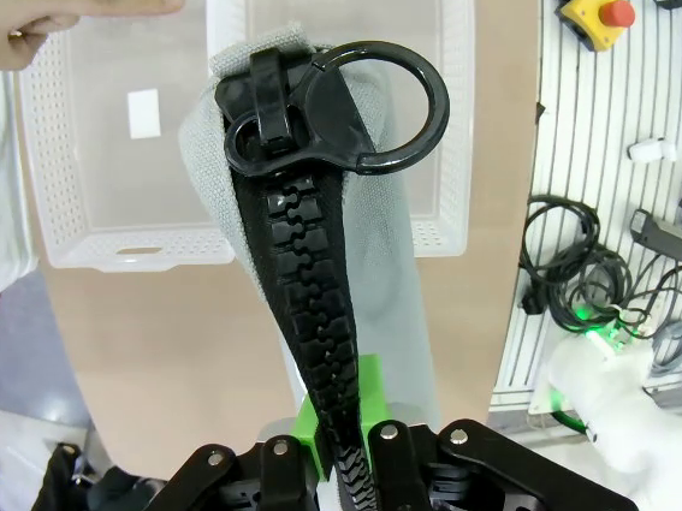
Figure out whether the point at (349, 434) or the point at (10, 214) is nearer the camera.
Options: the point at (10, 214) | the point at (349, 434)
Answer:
the point at (349, 434)
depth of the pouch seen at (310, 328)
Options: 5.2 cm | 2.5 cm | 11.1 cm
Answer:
11.1 cm
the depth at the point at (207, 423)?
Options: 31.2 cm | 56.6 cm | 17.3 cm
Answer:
56.6 cm
